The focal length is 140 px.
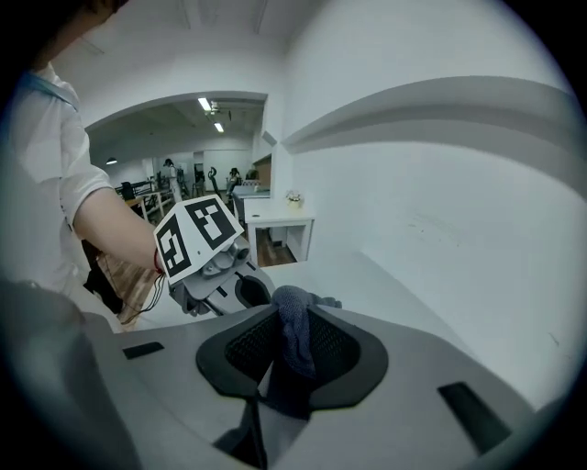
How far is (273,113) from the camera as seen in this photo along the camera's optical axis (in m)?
1.319

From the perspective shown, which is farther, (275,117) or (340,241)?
(275,117)

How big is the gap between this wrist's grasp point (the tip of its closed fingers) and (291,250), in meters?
1.796

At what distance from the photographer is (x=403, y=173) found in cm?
45.9

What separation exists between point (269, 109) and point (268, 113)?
4.9 centimetres

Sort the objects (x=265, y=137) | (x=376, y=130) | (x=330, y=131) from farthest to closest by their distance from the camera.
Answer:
(x=265, y=137)
(x=330, y=131)
(x=376, y=130)

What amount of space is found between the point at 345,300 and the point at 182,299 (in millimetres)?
463

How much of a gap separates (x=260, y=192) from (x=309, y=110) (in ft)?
5.035

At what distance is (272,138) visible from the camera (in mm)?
1488

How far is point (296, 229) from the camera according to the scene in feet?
5.339

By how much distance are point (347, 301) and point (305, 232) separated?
2.965 ft

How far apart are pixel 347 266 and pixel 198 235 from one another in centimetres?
61.1

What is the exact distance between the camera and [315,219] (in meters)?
1.214

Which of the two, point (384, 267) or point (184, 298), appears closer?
point (184, 298)

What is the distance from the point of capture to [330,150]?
0.890m

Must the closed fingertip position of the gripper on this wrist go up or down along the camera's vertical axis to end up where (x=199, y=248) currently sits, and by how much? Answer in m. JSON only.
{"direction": "up", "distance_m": 0.043}

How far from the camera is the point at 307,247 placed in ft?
4.524

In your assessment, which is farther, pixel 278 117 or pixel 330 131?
pixel 278 117

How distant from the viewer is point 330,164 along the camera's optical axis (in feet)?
3.031

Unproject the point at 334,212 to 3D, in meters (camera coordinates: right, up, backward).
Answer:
(0.287, 0.177, -0.954)

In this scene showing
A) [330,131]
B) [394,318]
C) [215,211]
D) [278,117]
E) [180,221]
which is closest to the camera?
[180,221]

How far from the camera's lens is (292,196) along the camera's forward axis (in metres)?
1.326

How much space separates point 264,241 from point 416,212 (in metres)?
2.024

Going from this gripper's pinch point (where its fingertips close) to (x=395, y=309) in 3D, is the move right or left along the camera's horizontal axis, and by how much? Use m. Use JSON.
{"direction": "right", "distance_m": 0.372}

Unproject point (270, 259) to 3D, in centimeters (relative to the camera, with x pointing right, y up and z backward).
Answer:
(-32.1, -29.5, -183.0)

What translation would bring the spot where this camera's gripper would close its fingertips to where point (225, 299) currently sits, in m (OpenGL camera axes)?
(-0.068, -0.015, -0.029)

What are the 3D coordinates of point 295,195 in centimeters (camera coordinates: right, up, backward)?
(1.8, 41.9, -133.5)
